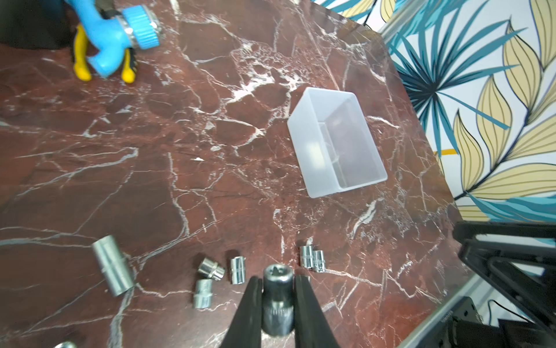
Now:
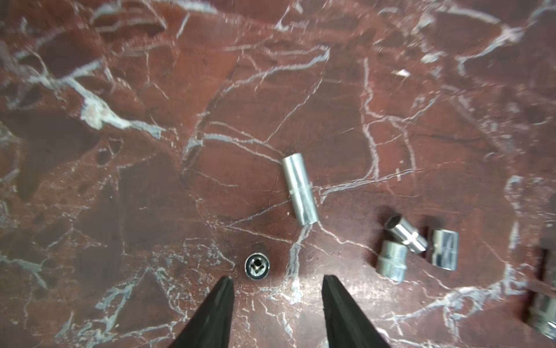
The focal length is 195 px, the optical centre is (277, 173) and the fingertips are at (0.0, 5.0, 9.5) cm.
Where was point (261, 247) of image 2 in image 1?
[75, 336]
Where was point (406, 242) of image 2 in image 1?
[210, 275]
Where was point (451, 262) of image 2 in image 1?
[242, 277]
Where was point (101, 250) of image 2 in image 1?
out of view
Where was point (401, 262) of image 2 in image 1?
[208, 292]
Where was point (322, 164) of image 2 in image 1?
[139, 237]
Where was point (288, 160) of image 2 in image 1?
[97, 243]
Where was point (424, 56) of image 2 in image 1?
[212, 147]
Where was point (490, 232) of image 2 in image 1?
[270, 247]
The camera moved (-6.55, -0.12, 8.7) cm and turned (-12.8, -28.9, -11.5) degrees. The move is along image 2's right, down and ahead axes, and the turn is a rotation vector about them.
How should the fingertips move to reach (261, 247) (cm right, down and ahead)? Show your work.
Match in image 1: (75, 336)
Lens distortion: small
Corrected for the turn = (75, 336) rotated by (12.8, 28.9, 11.5) degrees = (213, 222)
Parallax in x = 213 - 261 = -48 px
Pixels from centre = 213 - 277 = -64 px
Depth = (focal length * move right - pixels from centre * move ahead) / parallax = (195 * (-6.55) - (-64) * 8.7) / (-48) = (-1277.25 - (-556.8)) / (-48) = -720.45 / (-48) = 15.0 cm
Right of the camera: about -1.2 cm
Down from the camera: about 5.4 cm
Offset = (right, down, depth) - fingertips = (-1.2, 5.4, 15.0) - (0.0, 5.0, 9.5) = (-1.2, 0.4, 5.5) cm
If I closed now, would that point be between the fingertips? no
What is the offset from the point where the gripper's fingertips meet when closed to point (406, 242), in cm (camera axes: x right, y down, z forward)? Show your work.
Match in image 1: (210, 275)
Lens distortion: small
Corrected for the turn = (210, 275) rotated by (12.8, 28.9, 11.5) degrees = (300, 216)
Parallax in x = 300 - 406 = -106 px
Pixels from centre = 300 - 277 = 23 px
Depth = (focal length * move right - pixels from centre * move ahead) / parallax = (195 * (-6.55) - 23 * 8.7) / (-106) = (-1277.25 - 200.1) / (-106) = -1477.35 / (-106) = 13.9 cm
Right of the camera: about 9.2 cm
Down from the camera: about 4.7 cm
Offset = (right, down, depth) - fingertips = (9.2, 4.7, 13.9) - (0.0, 5.0, 9.5) = (9.2, -0.3, 4.4) cm
If I closed now, would that point be between the fingertips? no
